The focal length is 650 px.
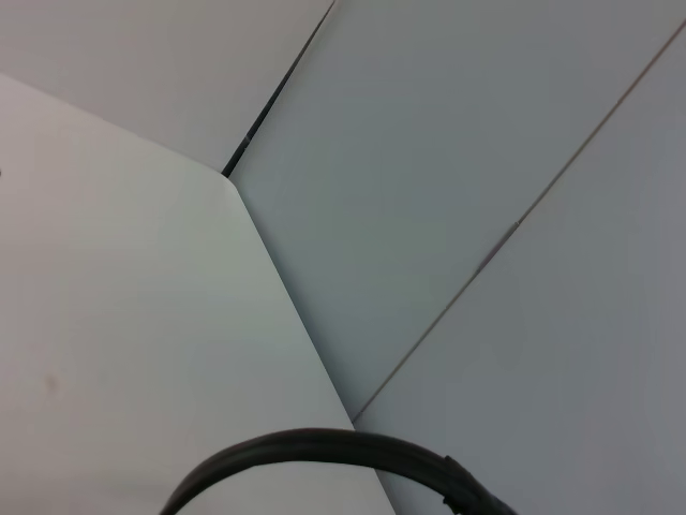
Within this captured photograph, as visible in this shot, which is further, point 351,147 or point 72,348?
point 351,147

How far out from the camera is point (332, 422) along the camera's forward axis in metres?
0.496

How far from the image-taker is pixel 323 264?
2.009ft

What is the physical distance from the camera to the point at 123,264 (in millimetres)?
493

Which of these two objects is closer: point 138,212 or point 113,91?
point 138,212

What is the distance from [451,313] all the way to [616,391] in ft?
0.445

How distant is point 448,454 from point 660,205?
0.695 feet

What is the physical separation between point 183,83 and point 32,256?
33.2 centimetres

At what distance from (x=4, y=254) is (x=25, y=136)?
7.28 inches

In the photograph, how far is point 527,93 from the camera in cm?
48.5

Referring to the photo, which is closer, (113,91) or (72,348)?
(72,348)

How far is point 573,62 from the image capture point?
18.16 inches

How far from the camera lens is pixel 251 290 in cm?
58.9

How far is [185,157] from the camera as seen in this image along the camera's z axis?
758 millimetres

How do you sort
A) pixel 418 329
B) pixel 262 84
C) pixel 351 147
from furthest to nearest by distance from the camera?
pixel 262 84, pixel 351 147, pixel 418 329

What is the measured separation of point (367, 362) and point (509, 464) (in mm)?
154

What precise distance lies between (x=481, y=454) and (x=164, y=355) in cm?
22.0

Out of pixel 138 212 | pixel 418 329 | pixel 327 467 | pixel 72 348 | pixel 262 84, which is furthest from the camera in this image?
pixel 262 84

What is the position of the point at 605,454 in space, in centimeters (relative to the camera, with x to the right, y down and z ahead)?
(14.4, 11.0, 37.0)

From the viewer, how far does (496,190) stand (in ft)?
1.576

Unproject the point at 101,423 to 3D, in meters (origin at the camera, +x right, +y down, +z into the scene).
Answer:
(-0.134, 0.088, 0.353)

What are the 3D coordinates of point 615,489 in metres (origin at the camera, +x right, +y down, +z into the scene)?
(0.146, 0.126, 0.360)

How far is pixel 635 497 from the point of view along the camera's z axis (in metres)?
0.352
